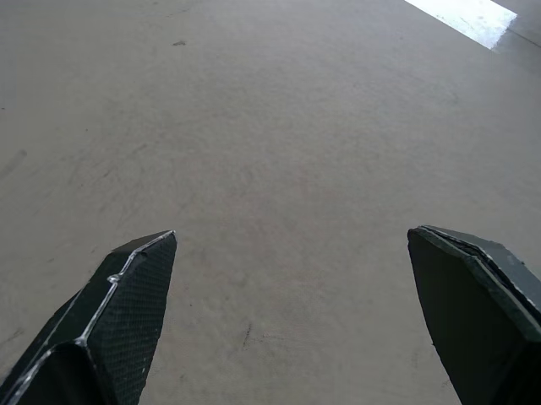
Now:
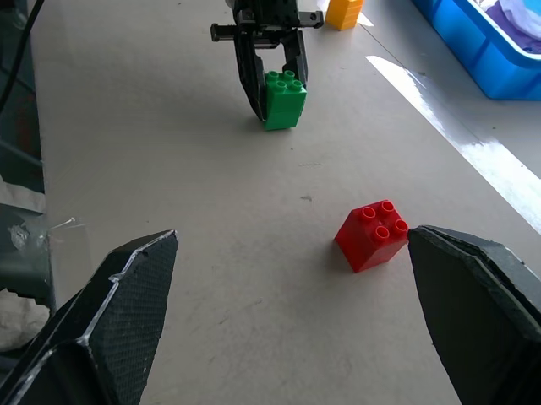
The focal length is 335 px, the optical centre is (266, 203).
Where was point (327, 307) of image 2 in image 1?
[212, 132]
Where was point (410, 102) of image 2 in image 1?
out of view
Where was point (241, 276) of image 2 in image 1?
[115, 130]
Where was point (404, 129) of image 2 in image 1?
out of view
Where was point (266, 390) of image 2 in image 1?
[158, 216]
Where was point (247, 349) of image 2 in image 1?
[132, 189]
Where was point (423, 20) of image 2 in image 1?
out of view
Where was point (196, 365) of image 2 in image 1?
[80, 217]
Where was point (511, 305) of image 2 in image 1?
on the gripper
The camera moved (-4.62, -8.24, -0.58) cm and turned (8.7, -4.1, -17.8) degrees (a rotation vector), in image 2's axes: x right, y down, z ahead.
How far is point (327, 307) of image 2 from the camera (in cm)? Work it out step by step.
Same point in image 1: (212, 132)
Lens distortion: small
With the camera's turn undone = (212, 132) rotated by (-8.7, 4.1, 17.8) degrees = (253, 174)
Parallax in y = 174 - 307 = -133 px
Pixels from centre = 174 - 203 = -29 px
Depth = (focal length · move down - pixels from centre · move ahead) / parallax = (335 · (-8.24) - (-29) · (-0.58)) / (-133) = (-2760.4 - 16.82) / (-133) = -2777.22 / (-133) = 20.9 cm
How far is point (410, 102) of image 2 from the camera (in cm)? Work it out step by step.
Same point in image 1: out of view, so can't triangulate
Depth by eye ≈ 35.3 cm
